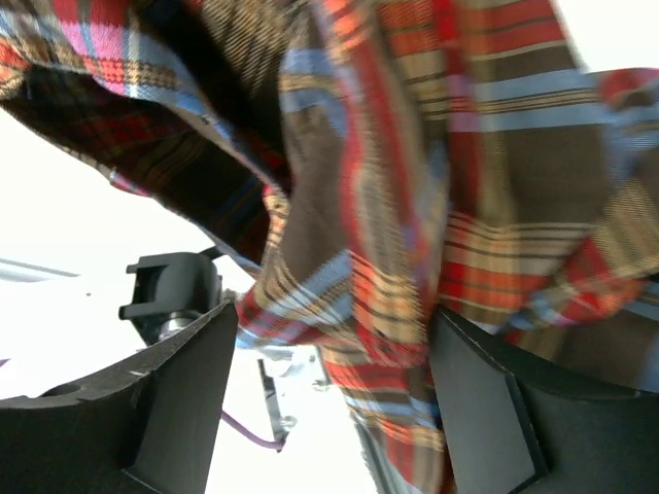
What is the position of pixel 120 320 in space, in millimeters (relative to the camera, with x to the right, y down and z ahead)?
(-175, 58, 347)

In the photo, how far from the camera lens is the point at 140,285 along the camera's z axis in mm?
353

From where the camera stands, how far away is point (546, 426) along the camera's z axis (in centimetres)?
6.6

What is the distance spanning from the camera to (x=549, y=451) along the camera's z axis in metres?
0.065

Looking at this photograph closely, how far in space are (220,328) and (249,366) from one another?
39.2 cm

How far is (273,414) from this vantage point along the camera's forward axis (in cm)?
41.9

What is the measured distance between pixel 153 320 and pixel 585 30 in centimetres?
38.7

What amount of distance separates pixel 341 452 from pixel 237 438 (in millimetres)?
197

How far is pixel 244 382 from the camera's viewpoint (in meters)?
0.500

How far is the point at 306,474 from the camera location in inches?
14.07

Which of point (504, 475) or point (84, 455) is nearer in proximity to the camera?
point (84, 455)

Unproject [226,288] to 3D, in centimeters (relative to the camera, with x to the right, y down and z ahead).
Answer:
(-9.2, 3.3, 37.3)

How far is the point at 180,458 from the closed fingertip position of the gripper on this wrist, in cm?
6.6

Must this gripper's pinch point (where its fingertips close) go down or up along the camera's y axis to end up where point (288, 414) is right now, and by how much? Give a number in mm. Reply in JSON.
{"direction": "down", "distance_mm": 136}

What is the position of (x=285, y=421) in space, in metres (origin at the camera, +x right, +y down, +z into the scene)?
(-0.040, 0.167, 0.402)

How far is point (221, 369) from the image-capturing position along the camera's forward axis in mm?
131

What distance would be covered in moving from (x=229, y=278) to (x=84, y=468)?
0.325 meters

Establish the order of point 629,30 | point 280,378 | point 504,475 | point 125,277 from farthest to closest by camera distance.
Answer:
point 280,378, point 125,277, point 629,30, point 504,475

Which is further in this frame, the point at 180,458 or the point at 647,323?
the point at 647,323

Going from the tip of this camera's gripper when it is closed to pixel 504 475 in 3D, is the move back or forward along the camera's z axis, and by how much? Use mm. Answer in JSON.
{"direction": "back", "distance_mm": 66}

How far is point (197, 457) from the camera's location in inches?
4.23

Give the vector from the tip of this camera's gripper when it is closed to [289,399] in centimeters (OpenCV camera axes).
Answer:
(-3.4, 12.3, 25.5)

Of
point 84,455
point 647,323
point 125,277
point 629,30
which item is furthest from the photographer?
point 125,277

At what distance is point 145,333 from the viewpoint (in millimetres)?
356

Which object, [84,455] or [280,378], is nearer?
[84,455]

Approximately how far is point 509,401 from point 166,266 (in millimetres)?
335

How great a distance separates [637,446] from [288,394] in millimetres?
384
